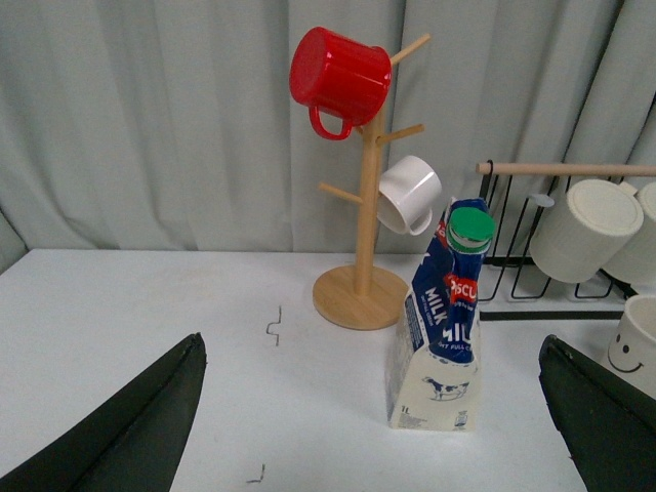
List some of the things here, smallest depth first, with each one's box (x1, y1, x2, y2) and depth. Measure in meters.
- milk carton: [385, 199, 494, 432]; 0.307 m
- red mug: [289, 27, 392, 140]; 0.339 m
- white mug: [601, 295, 656, 398]; 0.373 m
- white mug: [530, 179, 644, 283]; 0.405 m
- white mug: [604, 181, 656, 285]; 0.449 m
- white mug: [377, 156, 442, 236]; 0.455 m
- gray curtain: [0, 0, 656, 266]; 0.489 m
- wooden mug tree: [313, 34, 430, 330]; 0.512 m
- black dish rack: [477, 161, 656, 321]; 0.573 m

